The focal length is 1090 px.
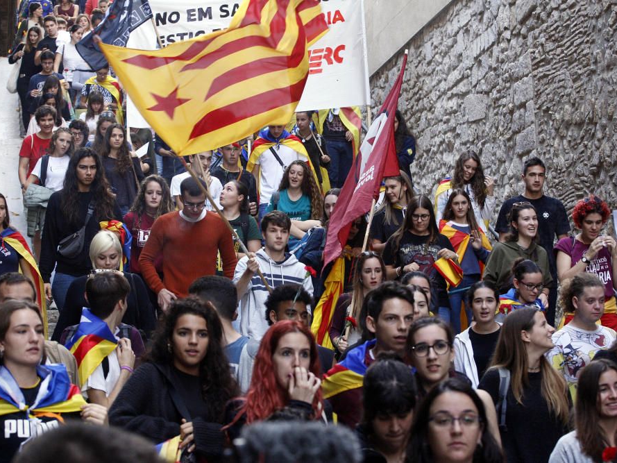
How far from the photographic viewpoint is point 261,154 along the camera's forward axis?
13329 millimetres

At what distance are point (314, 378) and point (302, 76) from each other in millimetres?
3667

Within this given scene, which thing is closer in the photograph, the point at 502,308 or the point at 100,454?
the point at 100,454

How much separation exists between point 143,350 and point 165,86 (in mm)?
1872

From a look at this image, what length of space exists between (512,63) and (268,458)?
12271mm

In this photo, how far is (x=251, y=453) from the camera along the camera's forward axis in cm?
166

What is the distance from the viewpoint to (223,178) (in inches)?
519

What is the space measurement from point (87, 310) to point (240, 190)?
363cm

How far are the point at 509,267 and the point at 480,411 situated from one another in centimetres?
459

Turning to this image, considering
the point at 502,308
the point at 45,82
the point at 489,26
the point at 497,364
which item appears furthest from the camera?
the point at 45,82

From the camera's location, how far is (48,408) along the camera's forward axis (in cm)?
518

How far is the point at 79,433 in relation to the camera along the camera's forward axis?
174 centimetres

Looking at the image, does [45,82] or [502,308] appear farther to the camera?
[45,82]

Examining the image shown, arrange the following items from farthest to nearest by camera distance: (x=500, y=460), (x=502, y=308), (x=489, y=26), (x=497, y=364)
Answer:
(x=489, y=26), (x=502, y=308), (x=497, y=364), (x=500, y=460)

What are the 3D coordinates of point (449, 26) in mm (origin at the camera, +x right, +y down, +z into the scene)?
(2071, -3010, 16075)

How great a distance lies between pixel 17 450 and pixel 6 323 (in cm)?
62

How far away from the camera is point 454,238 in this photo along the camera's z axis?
10.1 meters

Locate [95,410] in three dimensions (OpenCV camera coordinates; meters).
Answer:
(-1.04, 0.87, 5.35)

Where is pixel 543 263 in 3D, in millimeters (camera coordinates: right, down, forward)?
(2017, 274, 9372)

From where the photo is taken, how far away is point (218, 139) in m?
7.63

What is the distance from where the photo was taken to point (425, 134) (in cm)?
1737

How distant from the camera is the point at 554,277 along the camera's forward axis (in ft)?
31.7
